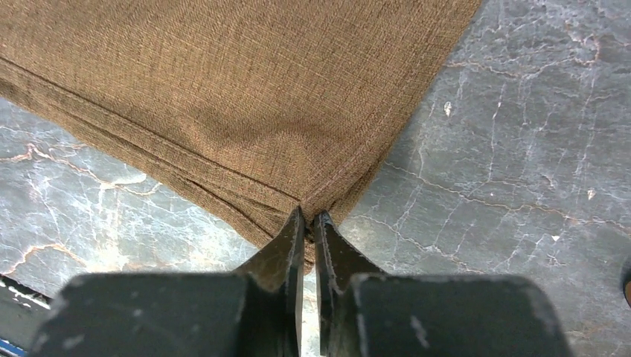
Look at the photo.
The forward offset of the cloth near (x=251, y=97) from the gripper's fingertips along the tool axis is 41 millimetres.
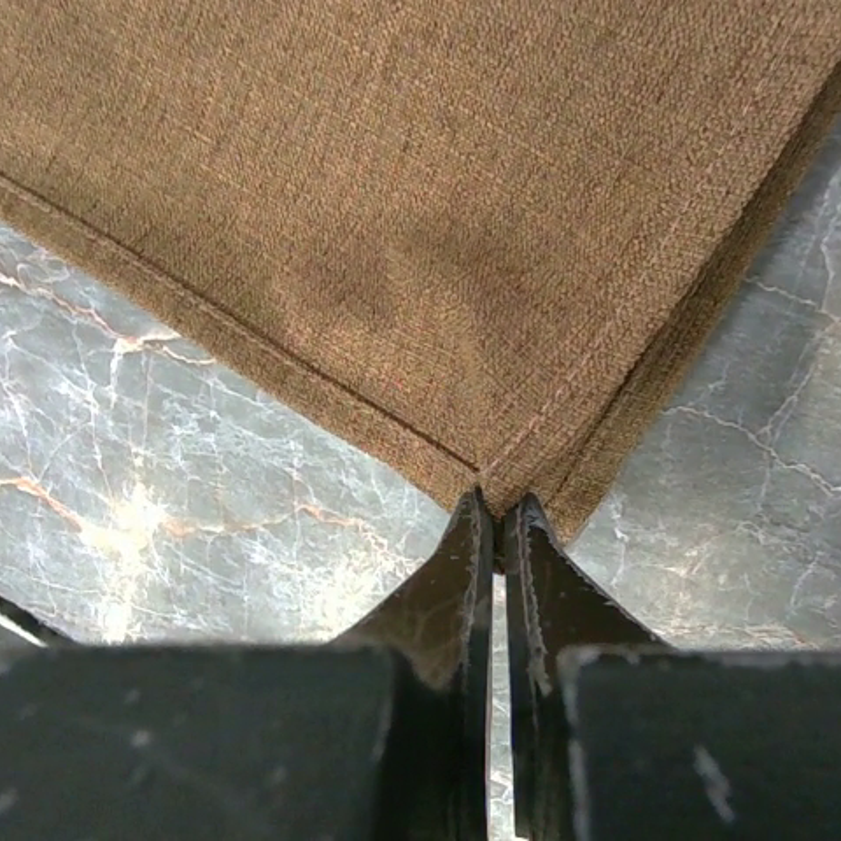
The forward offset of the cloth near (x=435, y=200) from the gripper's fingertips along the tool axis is 56 millimetres.
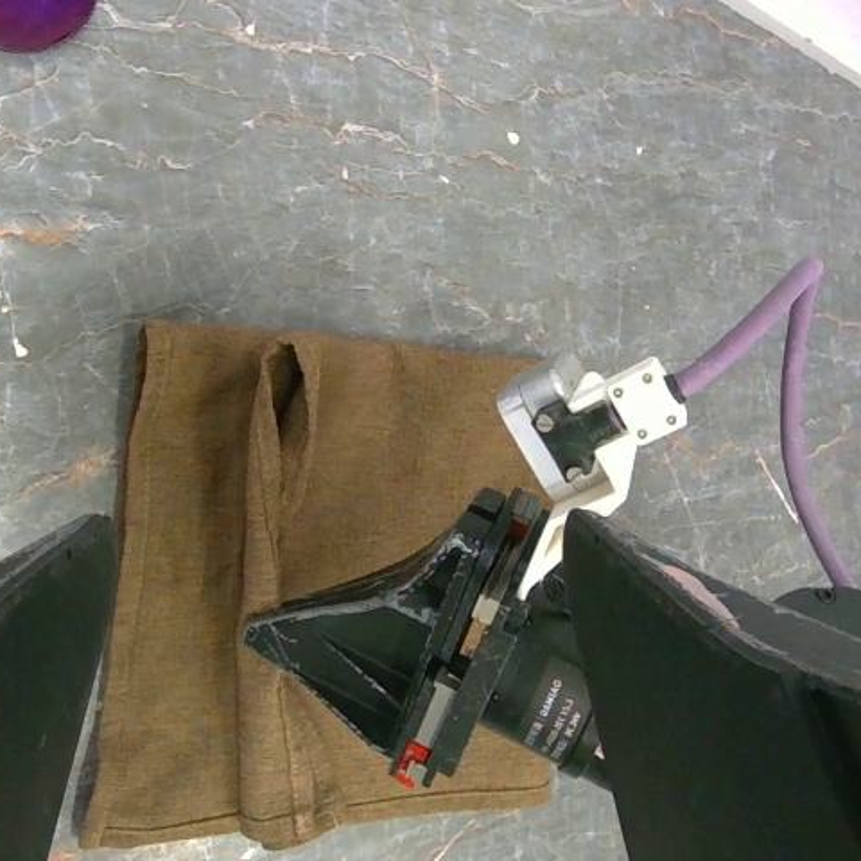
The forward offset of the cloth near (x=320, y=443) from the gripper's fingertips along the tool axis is 157 millimetres.
